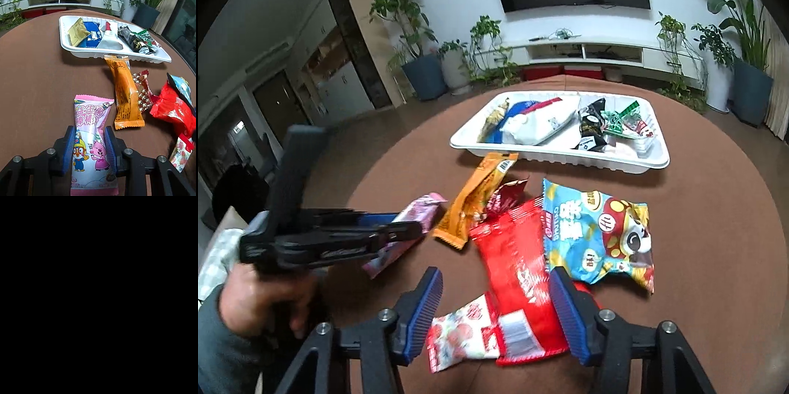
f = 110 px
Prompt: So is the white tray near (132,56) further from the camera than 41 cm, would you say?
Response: no

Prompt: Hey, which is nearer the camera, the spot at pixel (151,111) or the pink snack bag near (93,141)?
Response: the pink snack bag near (93,141)

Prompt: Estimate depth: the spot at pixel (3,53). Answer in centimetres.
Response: about 17.9 cm

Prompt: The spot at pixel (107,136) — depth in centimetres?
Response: about 11.1 cm

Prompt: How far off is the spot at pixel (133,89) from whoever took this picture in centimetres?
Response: about 14.5 cm

